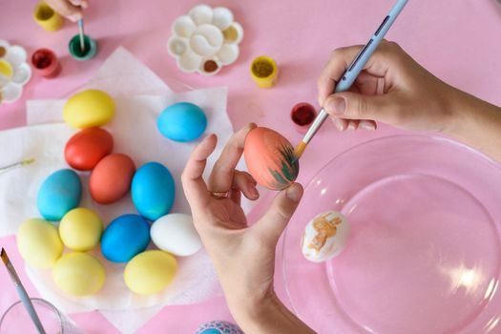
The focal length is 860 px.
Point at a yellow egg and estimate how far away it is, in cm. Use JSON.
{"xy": [150, 272], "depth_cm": 83.8}
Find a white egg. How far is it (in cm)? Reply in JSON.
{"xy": [324, 237], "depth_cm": 81.9}
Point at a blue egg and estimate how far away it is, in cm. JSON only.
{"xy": [153, 191], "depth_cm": 86.0}
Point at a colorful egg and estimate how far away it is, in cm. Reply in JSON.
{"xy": [270, 158], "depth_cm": 74.8}
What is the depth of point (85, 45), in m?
0.951
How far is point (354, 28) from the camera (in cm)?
93.2
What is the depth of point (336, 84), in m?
0.792
